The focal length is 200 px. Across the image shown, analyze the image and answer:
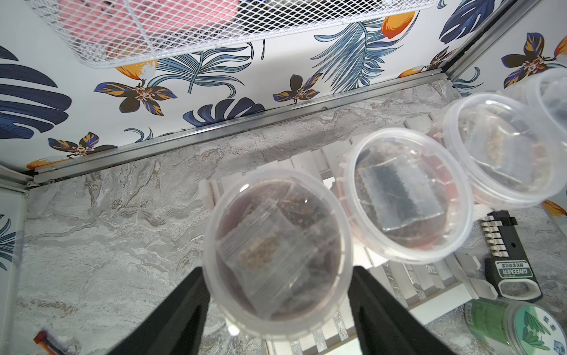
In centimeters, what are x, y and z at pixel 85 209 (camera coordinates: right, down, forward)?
(-40.4, 8.5, 41.3)

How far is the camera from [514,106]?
12.7cm

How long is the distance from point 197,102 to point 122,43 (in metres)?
0.29

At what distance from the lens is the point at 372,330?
0.08 metres

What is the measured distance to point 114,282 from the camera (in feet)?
1.22

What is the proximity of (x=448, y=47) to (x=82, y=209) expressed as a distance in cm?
98.8

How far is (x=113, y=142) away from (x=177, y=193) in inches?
7.75

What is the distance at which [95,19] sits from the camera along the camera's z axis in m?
0.14

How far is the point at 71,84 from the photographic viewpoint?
323mm

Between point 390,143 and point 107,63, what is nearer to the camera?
point 390,143

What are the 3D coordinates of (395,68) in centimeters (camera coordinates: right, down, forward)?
(33.1, -26.2, 56.4)

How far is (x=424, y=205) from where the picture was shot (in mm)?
106

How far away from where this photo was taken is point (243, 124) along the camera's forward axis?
510 millimetres

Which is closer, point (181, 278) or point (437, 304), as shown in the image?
point (437, 304)

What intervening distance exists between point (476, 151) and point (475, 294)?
0.878 ft

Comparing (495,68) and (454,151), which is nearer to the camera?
(454,151)

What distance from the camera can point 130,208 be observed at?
0.42 meters

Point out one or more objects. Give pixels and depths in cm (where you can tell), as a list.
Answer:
- white shelf [306,163]: 17.8 cm
- mesh basket [214,24]
- wall [276,77]: 45.1 cm
- clear lidded tub [306,215]
